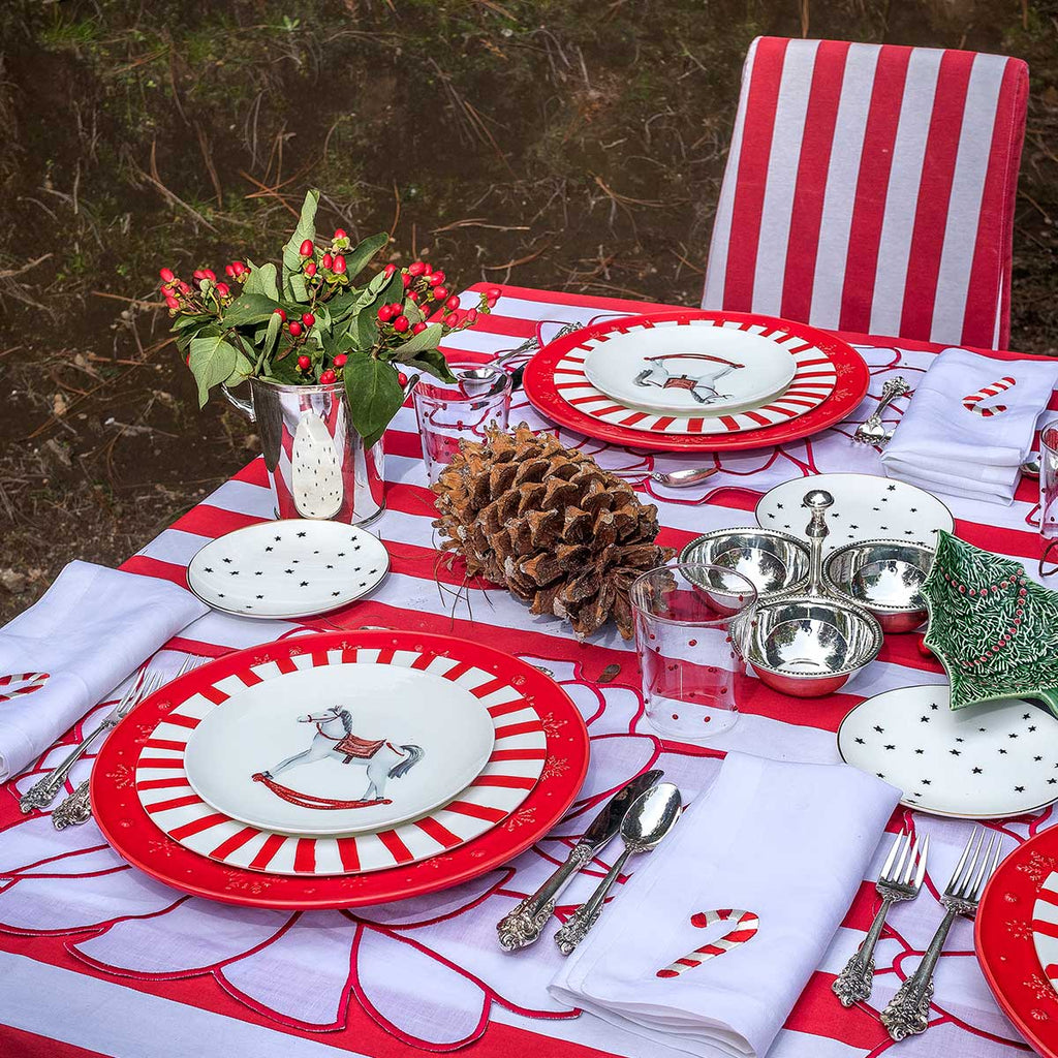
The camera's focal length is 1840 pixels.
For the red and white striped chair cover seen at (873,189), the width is 0.39 meters.
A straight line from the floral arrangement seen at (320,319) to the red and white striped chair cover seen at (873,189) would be 1.03 meters long.
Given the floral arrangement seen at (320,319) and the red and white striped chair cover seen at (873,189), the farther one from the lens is the red and white striped chair cover.
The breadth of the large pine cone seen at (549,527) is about 0.12 meters.
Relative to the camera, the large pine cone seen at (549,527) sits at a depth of 1.49 meters.
